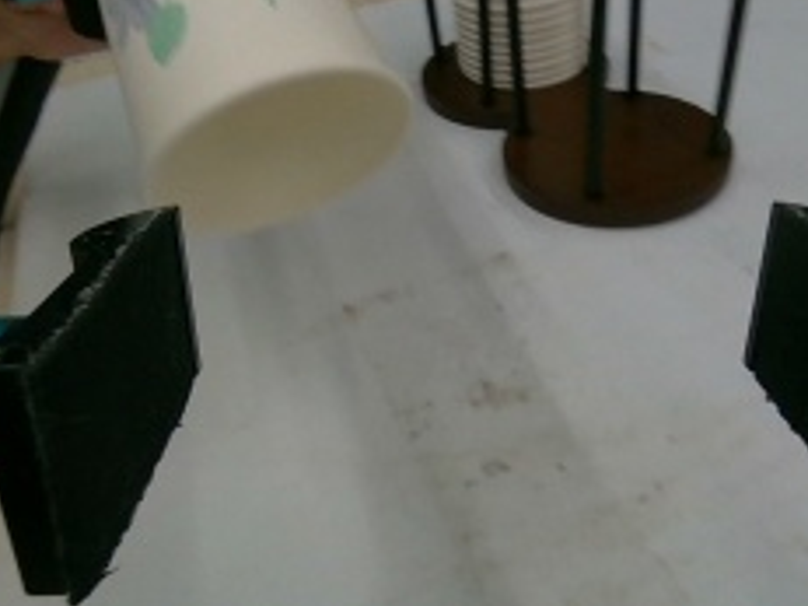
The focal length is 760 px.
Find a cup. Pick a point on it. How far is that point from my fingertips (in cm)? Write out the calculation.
Where the fingertips would meet: pixel (471, 338), depth ≈ 11.2 cm
Cup: pixel (267, 96), depth ≈ 15.6 cm
Ahead = object depth - fingertip depth = 15.6 - 11.2 = 4.4 cm
Right of the fingertips ≈ -3.8 cm
Down from the fingertips ≈ -4.7 cm
Total distance = √(ahead² + right² + down²) = √(4.4² + (-3.8)² + (-4.7)²) = 7.5 cm
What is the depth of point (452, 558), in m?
0.225
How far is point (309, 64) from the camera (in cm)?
15.6
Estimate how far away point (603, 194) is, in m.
0.330
